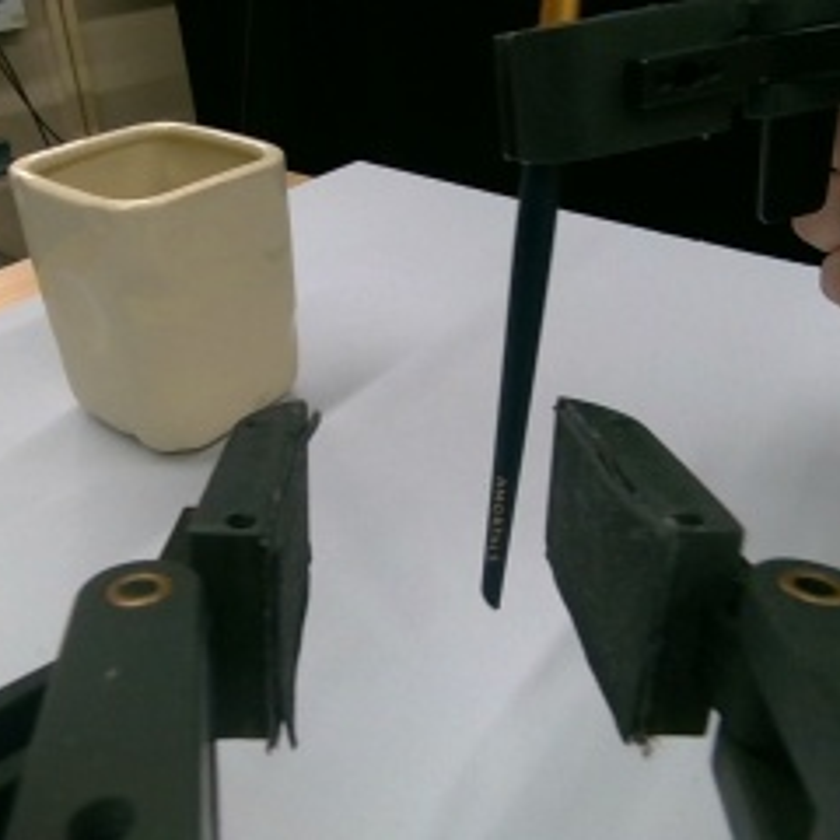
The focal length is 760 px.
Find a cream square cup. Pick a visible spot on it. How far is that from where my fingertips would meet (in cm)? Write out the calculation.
Where the fingertips would meet: at (418, 470), depth ~ 11.4 cm
Cream square cup: at (155, 218), depth ~ 24.6 cm
Forward = object depth - fingertip depth = 24.6 - 11.4 = 13.2 cm
Right of the fingertips ~ -7.4 cm
Down from the fingertips ~ -7.3 cm
Distance = sqrt(forward**2 + right**2 + down**2) = sqrt(13.2**2 + (-7.4)**2 + (-7.3)**2) = 16.8 cm
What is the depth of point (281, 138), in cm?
129.6
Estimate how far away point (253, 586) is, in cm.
7.3
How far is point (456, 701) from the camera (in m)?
0.218
